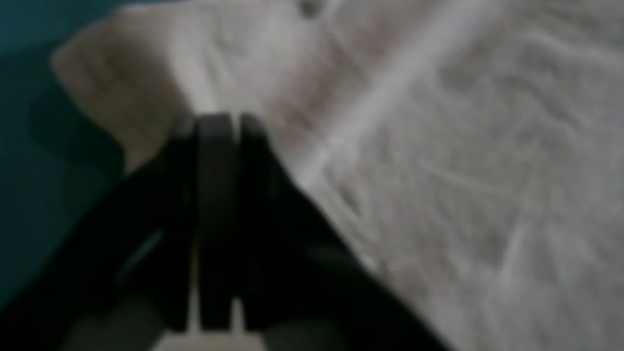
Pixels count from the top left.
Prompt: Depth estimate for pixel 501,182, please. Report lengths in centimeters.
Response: That's 17.4cm.

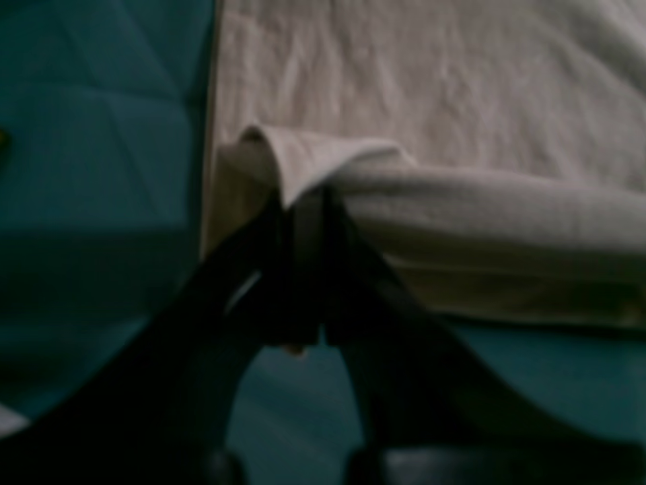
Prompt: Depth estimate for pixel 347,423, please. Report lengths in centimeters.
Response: That's 16.1cm.

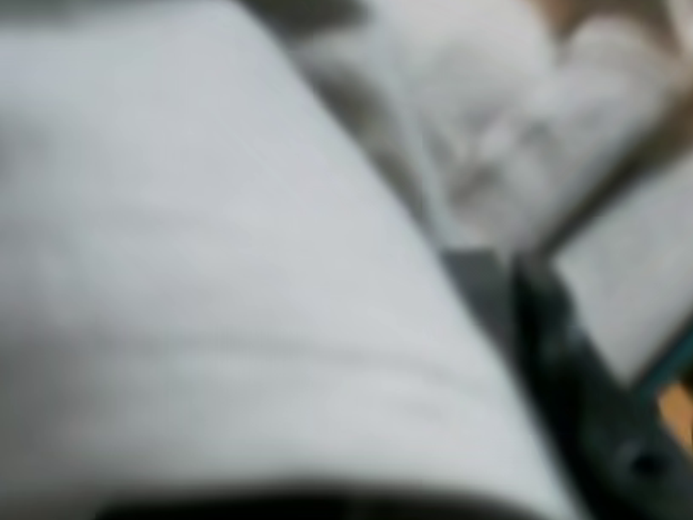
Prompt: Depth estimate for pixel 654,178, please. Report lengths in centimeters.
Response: That's 28.1cm.

